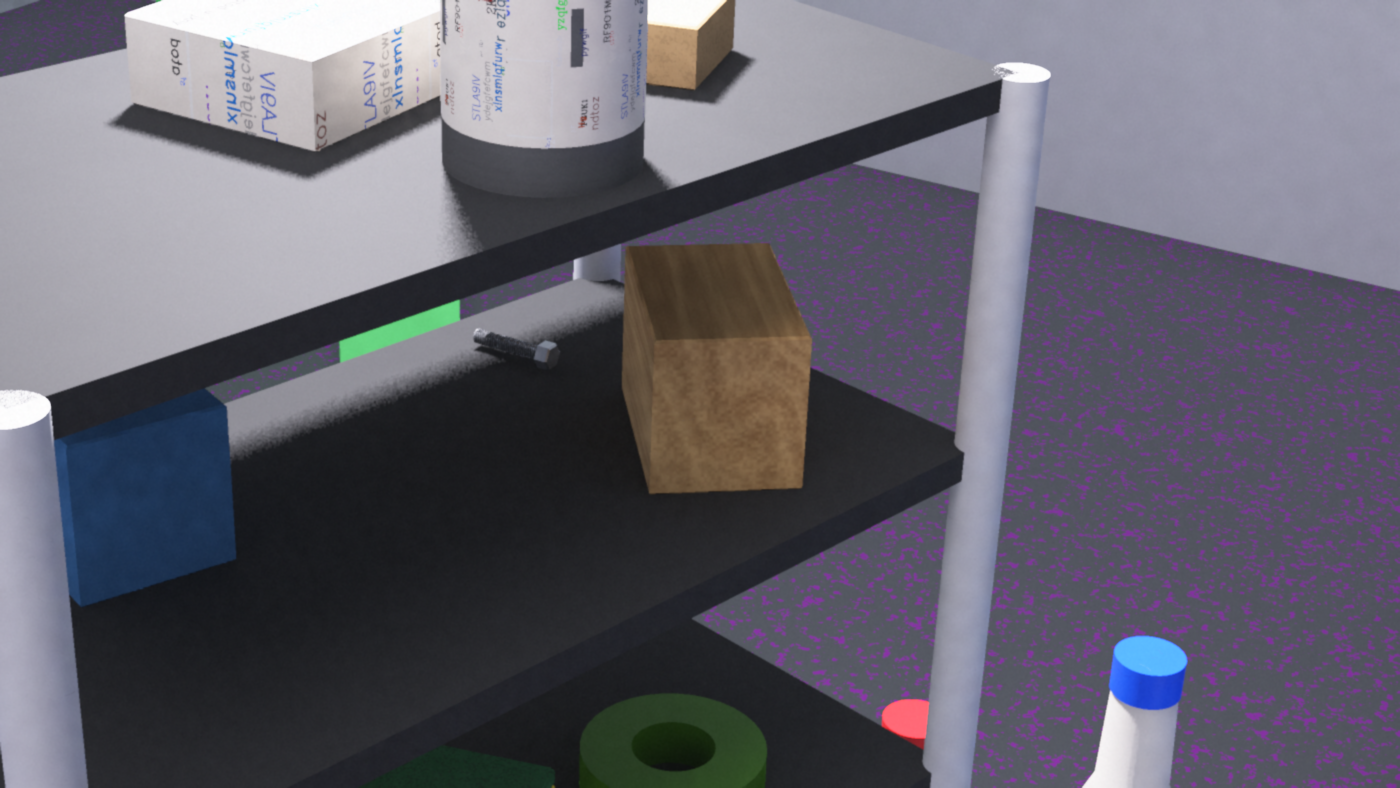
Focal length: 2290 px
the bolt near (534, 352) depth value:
34 inches
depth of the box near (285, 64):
26 inches
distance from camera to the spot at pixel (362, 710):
26 inches
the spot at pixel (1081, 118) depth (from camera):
159 inches
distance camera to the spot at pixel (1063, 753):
103 inches
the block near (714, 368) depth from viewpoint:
30 inches
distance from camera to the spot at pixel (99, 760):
25 inches
